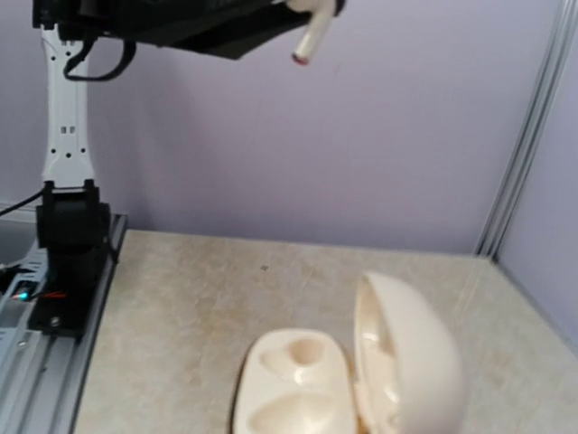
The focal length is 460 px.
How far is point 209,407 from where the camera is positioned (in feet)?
1.497

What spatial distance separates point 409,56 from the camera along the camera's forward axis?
0.744m

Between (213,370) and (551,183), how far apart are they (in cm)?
69.6

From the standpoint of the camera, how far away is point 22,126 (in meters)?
0.687

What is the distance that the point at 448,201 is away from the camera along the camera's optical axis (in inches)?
35.19

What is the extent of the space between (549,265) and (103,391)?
30.21 inches

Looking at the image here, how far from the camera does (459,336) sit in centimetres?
64.4

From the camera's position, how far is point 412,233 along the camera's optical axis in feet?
2.996

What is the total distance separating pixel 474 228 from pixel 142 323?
70.7 cm

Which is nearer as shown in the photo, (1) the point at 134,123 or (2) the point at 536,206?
(1) the point at 134,123

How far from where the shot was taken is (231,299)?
63.3 centimetres

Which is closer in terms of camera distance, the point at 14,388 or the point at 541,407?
the point at 14,388

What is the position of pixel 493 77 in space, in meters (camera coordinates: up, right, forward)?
(0.258, 0.387, 0.788)

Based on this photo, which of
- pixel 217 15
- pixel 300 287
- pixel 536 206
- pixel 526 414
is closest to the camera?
pixel 217 15

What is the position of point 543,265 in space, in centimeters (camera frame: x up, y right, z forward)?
(-9.1, 48.9, 79.9)

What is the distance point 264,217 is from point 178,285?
0.813 ft

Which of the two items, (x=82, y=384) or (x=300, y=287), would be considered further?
(x=300, y=287)

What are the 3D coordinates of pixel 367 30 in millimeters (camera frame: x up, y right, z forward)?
(303, 134, 711)

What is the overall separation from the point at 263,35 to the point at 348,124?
62.6cm

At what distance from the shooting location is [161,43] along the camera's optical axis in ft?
0.572

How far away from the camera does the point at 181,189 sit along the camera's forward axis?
78.6 cm

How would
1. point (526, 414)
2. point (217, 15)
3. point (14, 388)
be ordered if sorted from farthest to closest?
point (526, 414) → point (14, 388) → point (217, 15)

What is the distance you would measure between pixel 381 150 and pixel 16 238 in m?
0.632
